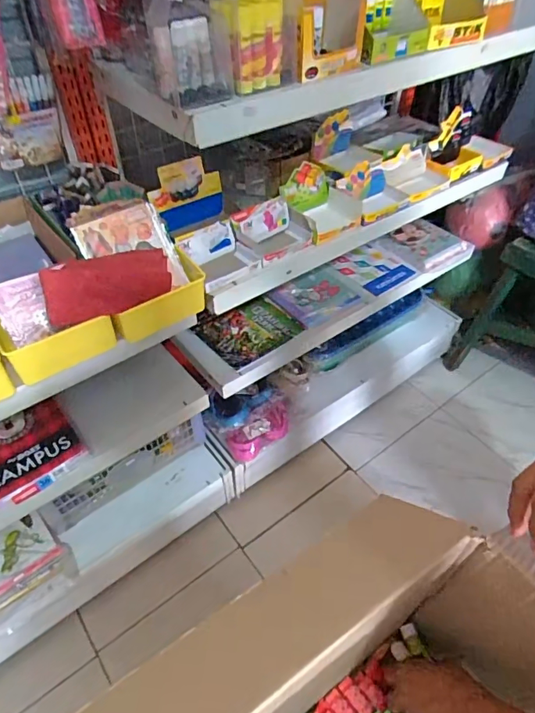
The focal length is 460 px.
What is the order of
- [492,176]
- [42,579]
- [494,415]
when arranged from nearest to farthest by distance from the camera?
[42,579] < [492,176] < [494,415]

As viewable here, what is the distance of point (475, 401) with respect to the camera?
1.545m

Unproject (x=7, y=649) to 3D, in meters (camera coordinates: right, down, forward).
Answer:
(-0.543, 0.612, 0.944)

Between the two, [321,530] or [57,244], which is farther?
[321,530]

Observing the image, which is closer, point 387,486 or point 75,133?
point 75,133

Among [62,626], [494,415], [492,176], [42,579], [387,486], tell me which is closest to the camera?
[42,579]

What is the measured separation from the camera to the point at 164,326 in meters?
0.753

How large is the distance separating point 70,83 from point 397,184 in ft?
2.267

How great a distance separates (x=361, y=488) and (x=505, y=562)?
919 mm

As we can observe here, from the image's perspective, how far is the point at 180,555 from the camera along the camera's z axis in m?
1.168

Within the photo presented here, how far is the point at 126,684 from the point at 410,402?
4.199 feet

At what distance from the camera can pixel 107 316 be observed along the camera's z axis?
66.6 cm

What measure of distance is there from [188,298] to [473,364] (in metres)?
1.250

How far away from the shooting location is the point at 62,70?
749 millimetres

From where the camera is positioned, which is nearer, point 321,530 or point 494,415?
point 321,530

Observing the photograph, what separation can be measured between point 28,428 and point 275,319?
1.923 feet

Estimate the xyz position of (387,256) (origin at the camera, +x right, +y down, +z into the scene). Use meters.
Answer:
(0.340, -0.283, 1.308)

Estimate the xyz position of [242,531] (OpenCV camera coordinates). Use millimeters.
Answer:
(-66, 471, 1220)

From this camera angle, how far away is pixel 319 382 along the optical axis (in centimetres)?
129.7

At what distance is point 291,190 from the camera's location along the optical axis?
0.947 meters

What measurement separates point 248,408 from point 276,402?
8.7 centimetres

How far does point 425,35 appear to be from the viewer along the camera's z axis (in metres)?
0.773

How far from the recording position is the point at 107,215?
0.717 metres
